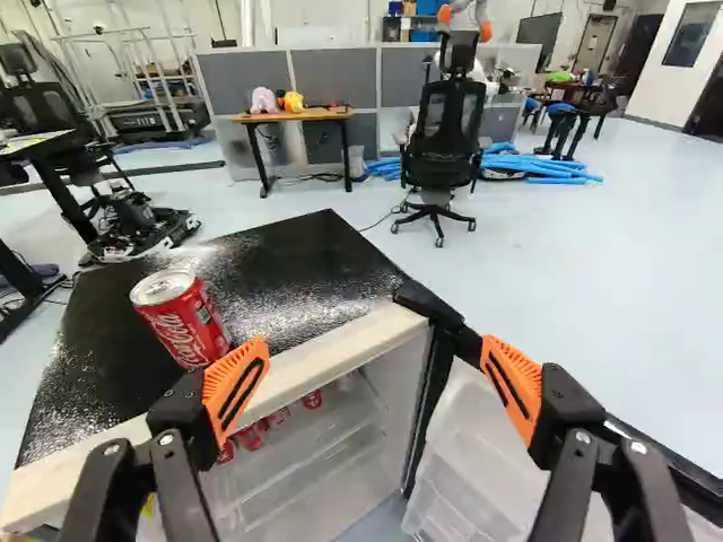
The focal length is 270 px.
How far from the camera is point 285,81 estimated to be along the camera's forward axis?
256.9 cm

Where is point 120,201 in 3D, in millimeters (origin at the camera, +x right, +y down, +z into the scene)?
(-1661, -532, 1751)

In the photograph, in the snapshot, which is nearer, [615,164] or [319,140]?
[319,140]

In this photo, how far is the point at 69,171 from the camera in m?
2.054

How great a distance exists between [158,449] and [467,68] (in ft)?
6.130

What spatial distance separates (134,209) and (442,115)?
6.821ft

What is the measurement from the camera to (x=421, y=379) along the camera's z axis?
44.8 centimetres

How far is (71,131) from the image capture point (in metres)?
1.545

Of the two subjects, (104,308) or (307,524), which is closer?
(104,308)

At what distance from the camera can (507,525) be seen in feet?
1.153

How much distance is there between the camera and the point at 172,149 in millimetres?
4263

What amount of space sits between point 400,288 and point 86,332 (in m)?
0.423

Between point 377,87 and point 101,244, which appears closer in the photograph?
point 101,244

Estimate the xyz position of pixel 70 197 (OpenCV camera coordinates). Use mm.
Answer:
(-1965, -555, 1700)

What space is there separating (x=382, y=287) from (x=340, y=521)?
77.5 centimetres

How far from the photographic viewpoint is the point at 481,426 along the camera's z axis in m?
0.348

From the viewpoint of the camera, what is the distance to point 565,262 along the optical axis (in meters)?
1.798

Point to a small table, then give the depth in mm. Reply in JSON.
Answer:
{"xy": [297, 113], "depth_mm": 2369}
